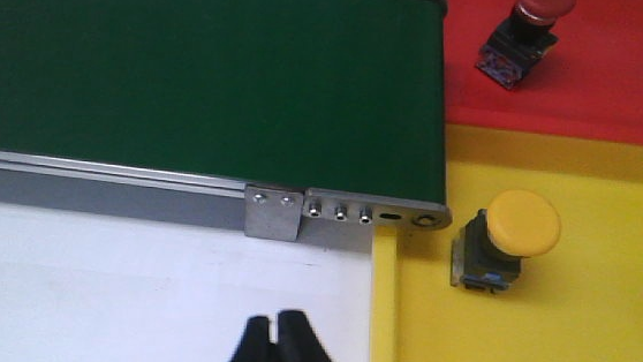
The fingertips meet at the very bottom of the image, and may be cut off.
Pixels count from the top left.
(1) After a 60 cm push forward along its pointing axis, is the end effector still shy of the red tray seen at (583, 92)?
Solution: nope
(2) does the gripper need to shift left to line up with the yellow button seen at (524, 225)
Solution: nope
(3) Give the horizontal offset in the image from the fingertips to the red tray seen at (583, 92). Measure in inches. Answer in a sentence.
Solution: For the fingers to line up with the red tray seen at (583, 92), the hand should shift 9.0 in right.
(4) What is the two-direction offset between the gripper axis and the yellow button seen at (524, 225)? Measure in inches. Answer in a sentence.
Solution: To center the yellow button seen at (524, 225) on the tool axis, the gripper moves 5.0 in right and 1.7 in down.
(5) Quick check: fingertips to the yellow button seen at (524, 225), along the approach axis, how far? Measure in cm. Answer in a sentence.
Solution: Moving straight along its axis, the tool tip reaches the level of the yellow button seen at (524, 225) after 17.6 cm.
